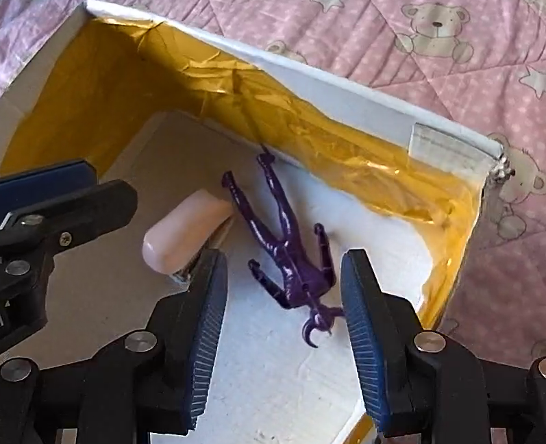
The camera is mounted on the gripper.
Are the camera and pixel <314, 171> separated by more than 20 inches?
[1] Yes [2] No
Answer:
2
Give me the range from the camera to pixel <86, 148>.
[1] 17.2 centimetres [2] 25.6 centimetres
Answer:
2
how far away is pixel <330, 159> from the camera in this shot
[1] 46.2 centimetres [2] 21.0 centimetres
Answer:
2
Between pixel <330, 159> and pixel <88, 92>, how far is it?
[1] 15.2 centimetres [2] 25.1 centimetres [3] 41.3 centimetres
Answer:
1
